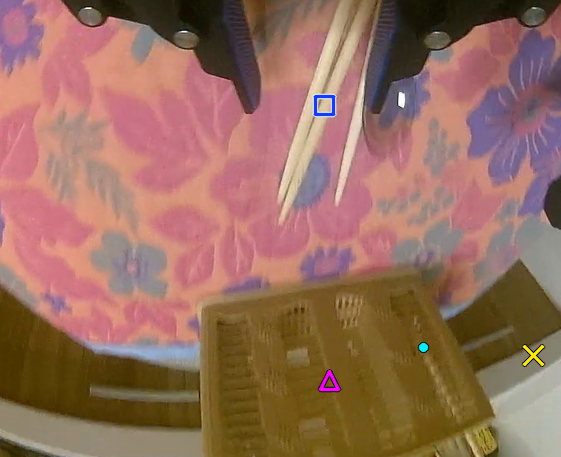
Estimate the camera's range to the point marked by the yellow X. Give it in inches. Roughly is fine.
15 inches
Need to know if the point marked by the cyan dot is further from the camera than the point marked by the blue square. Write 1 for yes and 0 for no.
1
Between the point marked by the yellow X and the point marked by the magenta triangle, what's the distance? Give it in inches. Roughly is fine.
17 inches
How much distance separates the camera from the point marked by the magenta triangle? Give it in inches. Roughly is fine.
7 inches
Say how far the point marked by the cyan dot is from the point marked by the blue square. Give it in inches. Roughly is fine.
7 inches
